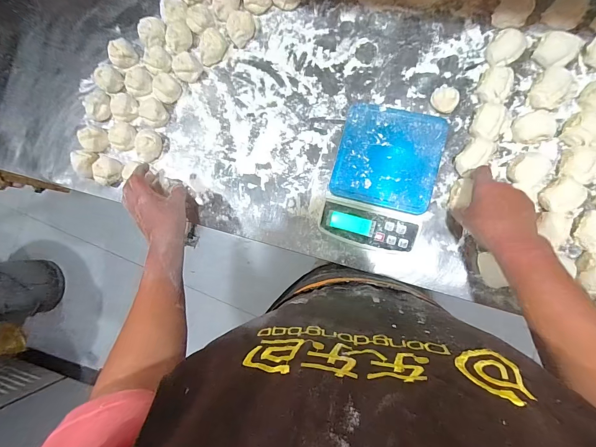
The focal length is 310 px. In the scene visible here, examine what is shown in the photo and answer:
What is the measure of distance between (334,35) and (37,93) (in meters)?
0.562

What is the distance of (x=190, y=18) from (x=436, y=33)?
40.8 centimetres

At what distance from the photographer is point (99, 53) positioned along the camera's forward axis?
0.569 m

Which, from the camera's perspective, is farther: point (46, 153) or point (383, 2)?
point (46, 153)

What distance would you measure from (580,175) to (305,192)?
15.64 inches

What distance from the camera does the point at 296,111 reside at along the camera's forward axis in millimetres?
529

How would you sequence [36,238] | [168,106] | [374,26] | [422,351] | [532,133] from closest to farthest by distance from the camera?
[422,351], [532,133], [374,26], [168,106], [36,238]

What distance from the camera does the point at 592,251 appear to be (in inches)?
17.10

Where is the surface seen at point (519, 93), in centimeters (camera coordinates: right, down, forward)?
(33.8, -19.8, 47.0)

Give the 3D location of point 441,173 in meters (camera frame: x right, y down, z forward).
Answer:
(0.229, -0.079, 0.490)

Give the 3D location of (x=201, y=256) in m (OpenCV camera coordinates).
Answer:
(-0.403, 0.137, 1.286)

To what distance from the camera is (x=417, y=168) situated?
0.451m

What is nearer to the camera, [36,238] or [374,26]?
[374,26]

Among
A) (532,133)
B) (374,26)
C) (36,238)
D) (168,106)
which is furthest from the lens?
(36,238)

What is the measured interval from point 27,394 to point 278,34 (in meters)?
1.453

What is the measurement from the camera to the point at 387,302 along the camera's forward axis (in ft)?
1.047

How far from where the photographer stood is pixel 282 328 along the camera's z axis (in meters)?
0.253

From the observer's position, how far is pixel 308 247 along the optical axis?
0.517 metres

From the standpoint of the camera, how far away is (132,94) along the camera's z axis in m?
0.552

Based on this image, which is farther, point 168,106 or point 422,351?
point 168,106

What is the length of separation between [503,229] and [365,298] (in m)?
0.192

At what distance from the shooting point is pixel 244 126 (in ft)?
1.774

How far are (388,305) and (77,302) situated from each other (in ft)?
4.975
